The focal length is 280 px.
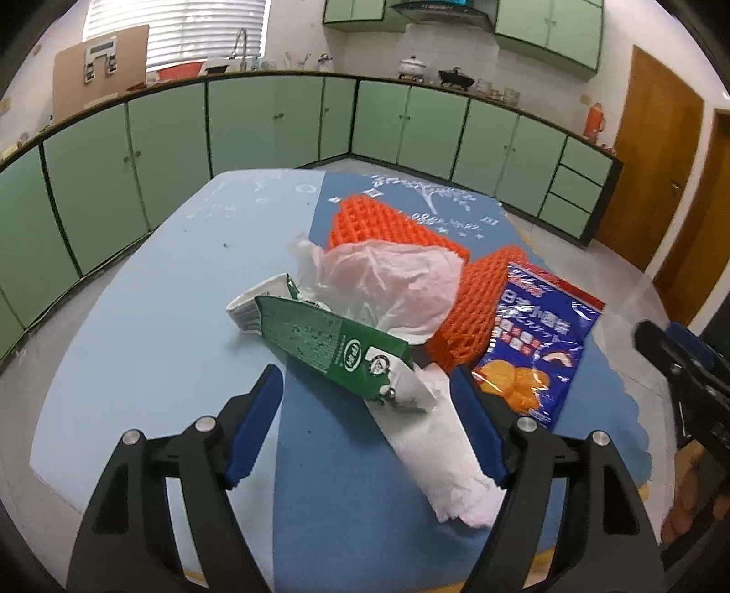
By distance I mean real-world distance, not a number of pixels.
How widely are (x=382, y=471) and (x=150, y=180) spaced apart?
4.858ft

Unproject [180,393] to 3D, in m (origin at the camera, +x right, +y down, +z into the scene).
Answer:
(-0.129, 0.065, 0.154)

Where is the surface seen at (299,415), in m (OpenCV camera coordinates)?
(-0.042, 0.072, 0.160)

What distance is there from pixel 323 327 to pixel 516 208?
7.011 feet

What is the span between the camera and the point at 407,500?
126mm

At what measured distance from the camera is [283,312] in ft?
0.575

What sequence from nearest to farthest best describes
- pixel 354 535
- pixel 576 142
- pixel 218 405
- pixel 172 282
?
pixel 354 535 → pixel 218 405 → pixel 172 282 → pixel 576 142

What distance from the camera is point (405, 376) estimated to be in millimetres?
135

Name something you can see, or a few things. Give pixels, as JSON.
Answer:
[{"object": "orange foam net", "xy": [388, 224]}]

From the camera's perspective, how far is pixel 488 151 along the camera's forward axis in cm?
168.9

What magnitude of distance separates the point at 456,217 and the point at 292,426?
36.3 centimetres

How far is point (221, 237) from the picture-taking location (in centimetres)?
29.2

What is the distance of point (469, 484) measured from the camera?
0.118 m

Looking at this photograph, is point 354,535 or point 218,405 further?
point 218,405

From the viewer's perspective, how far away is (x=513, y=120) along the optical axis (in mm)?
1446

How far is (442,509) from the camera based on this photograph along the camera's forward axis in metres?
0.113

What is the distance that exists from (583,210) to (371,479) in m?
2.209
